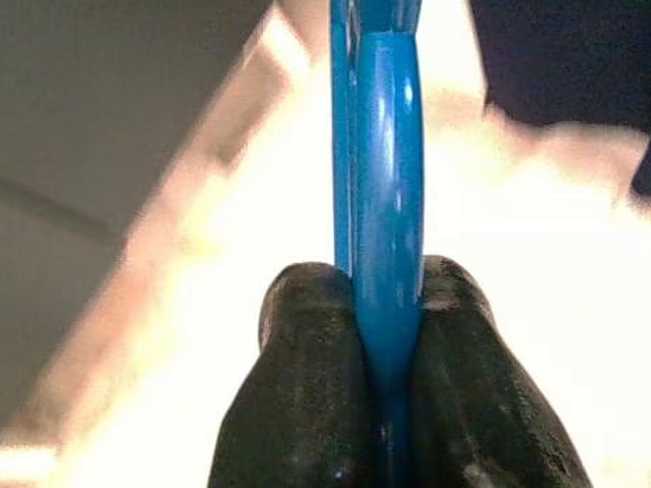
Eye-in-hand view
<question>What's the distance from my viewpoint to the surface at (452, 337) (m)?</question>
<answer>0.068 m</answer>
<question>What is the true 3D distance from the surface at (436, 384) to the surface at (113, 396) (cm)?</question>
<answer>87.5 cm</answer>
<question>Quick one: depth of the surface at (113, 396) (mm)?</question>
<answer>842 mm</answer>
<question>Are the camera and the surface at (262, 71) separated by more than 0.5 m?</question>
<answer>yep</answer>
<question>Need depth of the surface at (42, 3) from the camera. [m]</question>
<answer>0.458 m</answer>
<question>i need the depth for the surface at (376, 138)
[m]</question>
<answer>0.071 m</answer>
